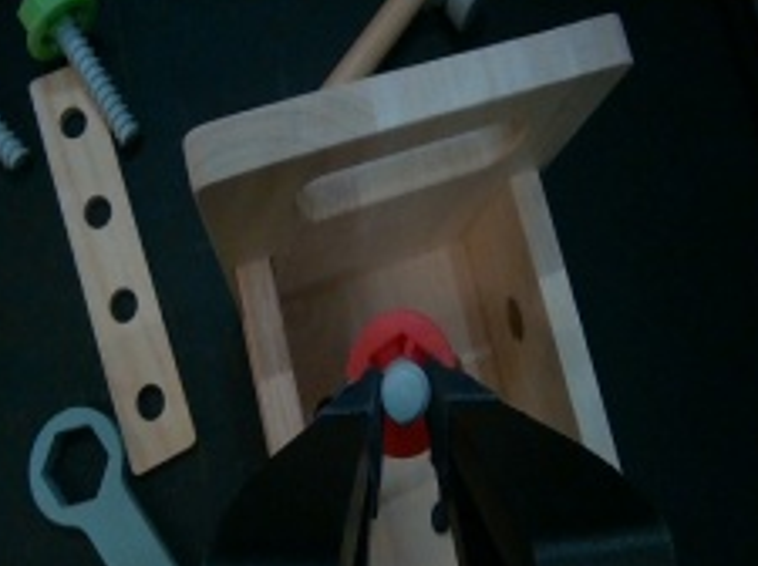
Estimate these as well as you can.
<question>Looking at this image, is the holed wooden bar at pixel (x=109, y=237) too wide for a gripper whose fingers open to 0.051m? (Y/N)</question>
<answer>N</answer>
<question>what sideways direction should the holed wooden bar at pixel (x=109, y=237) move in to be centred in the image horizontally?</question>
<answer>right</answer>
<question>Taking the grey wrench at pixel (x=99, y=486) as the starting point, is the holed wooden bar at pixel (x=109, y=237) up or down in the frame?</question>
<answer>up</answer>
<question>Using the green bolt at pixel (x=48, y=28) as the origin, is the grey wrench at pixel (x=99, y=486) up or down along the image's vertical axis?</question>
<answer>down</answer>
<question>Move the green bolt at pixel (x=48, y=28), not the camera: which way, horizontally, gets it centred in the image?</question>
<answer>right</answer>
